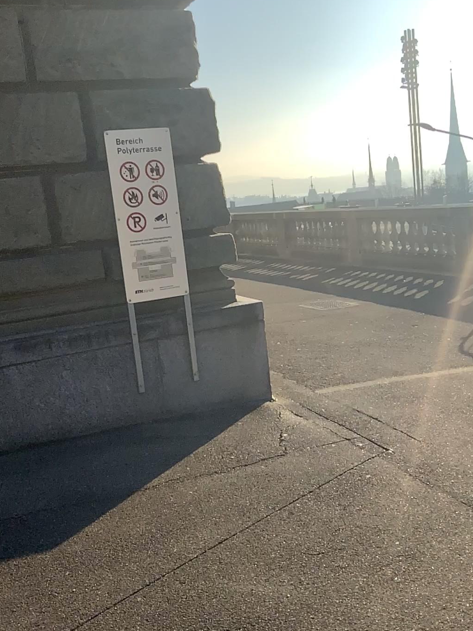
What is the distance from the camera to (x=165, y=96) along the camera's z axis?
4924 mm

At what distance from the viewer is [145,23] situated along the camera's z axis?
482cm

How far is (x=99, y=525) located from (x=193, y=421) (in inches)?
59.6

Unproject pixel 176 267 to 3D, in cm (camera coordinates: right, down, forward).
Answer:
(-40, -32, 489)

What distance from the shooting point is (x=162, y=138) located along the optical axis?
15.7 feet

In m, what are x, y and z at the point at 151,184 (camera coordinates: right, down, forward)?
(-0.55, -0.85, 4.80)

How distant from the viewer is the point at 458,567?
9.50ft

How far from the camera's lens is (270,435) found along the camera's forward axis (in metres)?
4.59

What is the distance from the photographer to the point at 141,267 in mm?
4876

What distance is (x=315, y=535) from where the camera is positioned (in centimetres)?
325

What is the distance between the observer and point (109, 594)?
2920 millimetres

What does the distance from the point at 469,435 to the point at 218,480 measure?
1555mm

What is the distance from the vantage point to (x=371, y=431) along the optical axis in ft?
15.0

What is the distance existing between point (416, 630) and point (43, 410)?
2911mm

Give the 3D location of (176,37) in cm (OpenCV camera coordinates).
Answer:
(-40, -186, 493)

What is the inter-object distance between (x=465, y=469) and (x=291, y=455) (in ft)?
3.15

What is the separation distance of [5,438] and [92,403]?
1.89 feet
